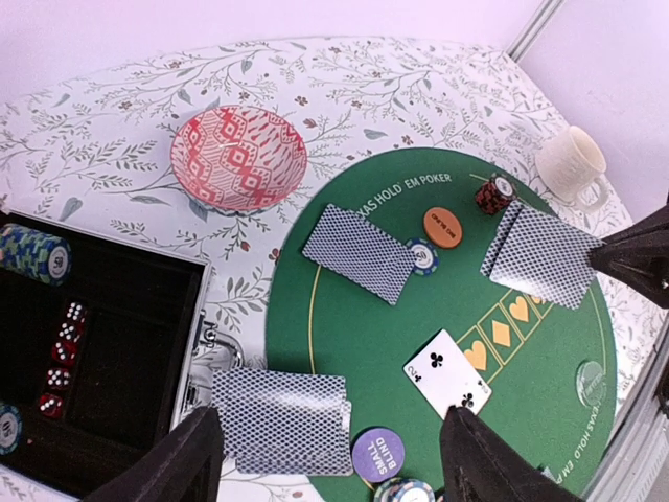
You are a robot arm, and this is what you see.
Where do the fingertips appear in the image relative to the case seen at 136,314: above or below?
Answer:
below
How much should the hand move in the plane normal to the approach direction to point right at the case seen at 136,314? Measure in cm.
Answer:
left 15.0 / down 6.5
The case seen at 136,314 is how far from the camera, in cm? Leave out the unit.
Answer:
24.3
